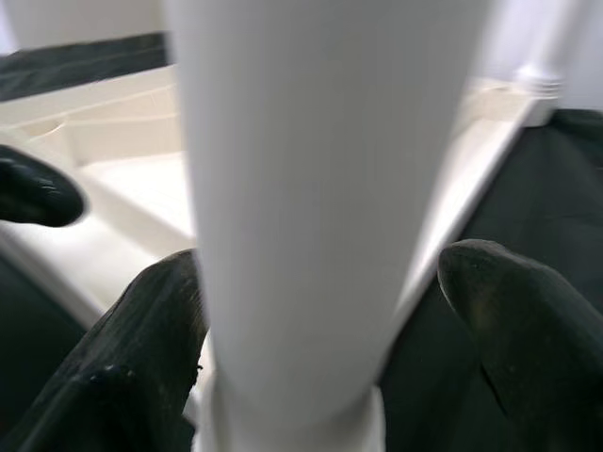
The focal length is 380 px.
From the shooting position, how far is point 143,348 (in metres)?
0.061

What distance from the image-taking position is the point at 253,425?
7.6cm

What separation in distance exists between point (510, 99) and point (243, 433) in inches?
18.65

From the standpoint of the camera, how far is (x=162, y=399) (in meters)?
0.062

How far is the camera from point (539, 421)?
0.063m

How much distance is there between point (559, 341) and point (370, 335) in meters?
0.031

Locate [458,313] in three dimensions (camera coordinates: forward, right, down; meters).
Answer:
(0.092, 0.038, 0.022)

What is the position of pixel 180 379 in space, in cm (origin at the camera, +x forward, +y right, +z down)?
(6.6, -2.1, 2.8)

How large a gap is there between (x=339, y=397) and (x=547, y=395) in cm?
3.4

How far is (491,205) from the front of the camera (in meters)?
0.275

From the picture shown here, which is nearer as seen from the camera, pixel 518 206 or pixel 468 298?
pixel 468 298

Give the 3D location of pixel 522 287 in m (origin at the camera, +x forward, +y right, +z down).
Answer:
(0.071, 0.042, 0.013)

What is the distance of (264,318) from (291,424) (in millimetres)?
26

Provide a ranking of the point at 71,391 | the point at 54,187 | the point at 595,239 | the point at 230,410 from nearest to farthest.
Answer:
the point at 71,391, the point at 230,410, the point at 54,187, the point at 595,239

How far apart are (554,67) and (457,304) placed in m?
0.434

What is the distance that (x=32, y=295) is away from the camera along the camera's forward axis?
0.175 meters

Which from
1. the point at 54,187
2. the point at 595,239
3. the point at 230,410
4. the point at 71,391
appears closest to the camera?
the point at 71,391

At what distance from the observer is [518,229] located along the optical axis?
254mm

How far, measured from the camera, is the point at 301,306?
0.060 meters

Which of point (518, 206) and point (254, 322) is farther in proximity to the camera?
point (518, 206)

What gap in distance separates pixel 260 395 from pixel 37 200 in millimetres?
119

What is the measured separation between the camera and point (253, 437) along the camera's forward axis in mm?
78
